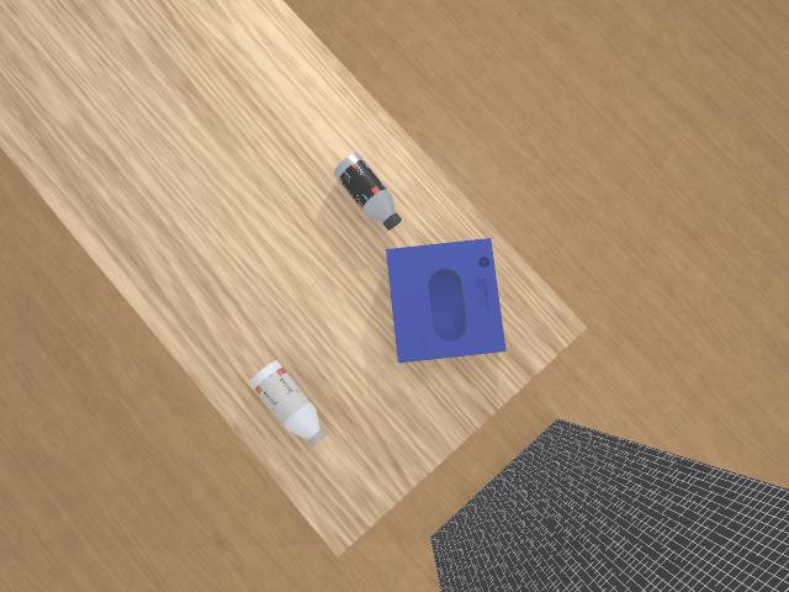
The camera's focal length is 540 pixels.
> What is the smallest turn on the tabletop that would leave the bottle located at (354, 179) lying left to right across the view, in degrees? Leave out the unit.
52
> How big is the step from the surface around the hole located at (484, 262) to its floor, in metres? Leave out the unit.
0.010
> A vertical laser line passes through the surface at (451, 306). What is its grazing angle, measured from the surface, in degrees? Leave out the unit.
90
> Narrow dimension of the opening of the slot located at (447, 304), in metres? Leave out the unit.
0.053
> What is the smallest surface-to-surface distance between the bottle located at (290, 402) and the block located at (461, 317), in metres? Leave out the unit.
0.150
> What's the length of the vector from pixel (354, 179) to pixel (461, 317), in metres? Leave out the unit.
0.285
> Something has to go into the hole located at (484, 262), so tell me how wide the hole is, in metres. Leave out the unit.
0.018
